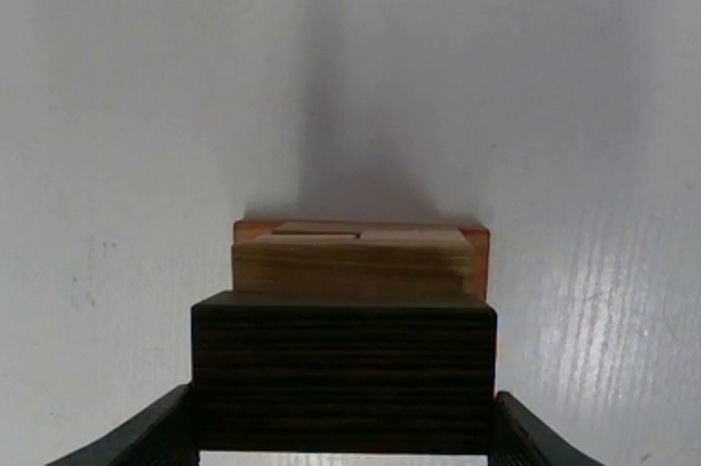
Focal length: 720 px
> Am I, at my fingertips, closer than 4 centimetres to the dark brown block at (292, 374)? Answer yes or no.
Yes
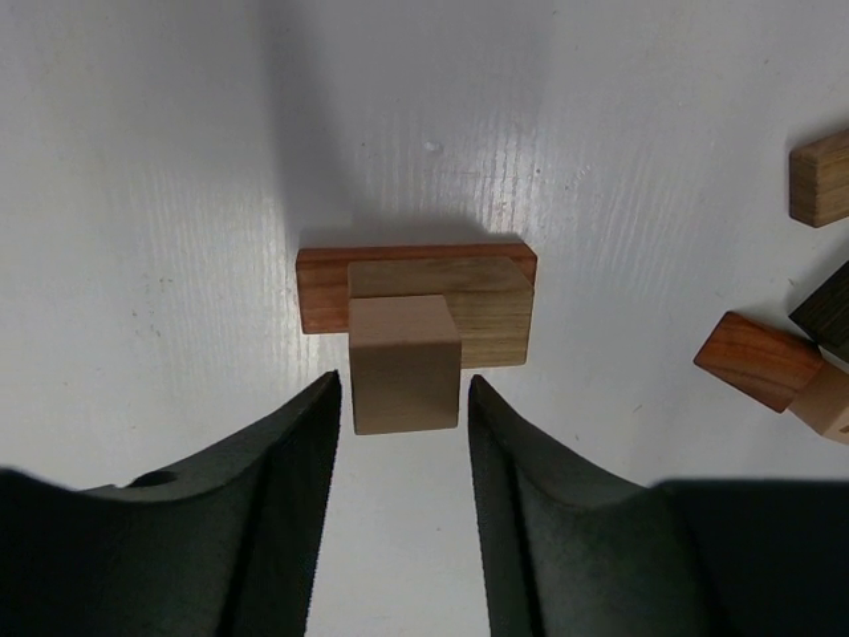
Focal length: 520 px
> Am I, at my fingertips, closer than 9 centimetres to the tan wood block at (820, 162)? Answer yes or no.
No
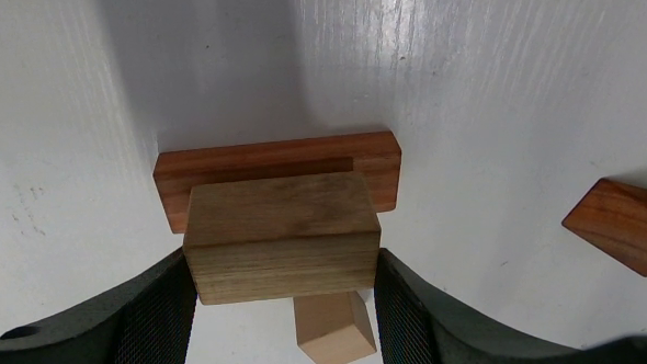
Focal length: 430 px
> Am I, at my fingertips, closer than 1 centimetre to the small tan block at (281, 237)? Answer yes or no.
No
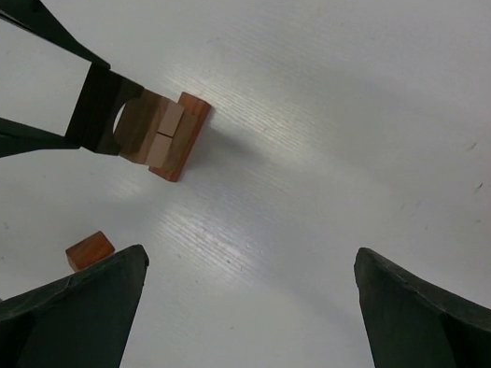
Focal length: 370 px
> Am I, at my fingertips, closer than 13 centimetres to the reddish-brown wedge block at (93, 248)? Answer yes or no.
No
